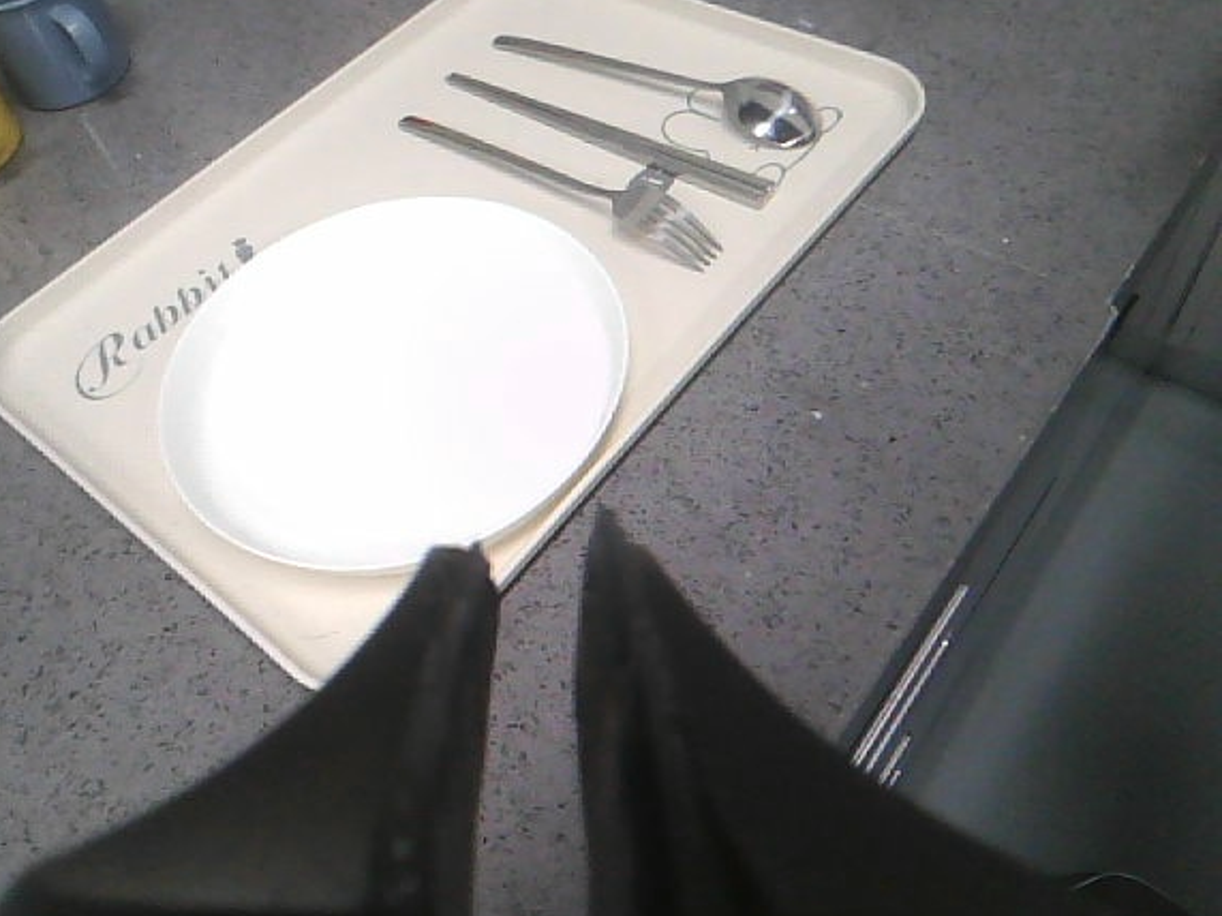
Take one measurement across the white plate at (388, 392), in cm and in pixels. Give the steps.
Real span ~ 18.2 cm
Edge pixels: (168, 464), (619, 301)
Apparent span = sqrt((619 - 168)**2 + (464 - 301)**2) = 480 px
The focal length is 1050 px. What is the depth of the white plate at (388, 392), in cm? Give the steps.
Distance from the camera = focal length * real span / apparent span = 1050 * 18.2 / 480 = 39.8 cm
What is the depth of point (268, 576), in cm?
37.4
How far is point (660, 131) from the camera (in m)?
0.499
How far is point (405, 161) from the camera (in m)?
0.513
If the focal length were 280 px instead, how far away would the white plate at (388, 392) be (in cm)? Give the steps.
Distance from the camera = focal length * real span / apparent span = 280 * 18.2 / 480 = 10.6 cm
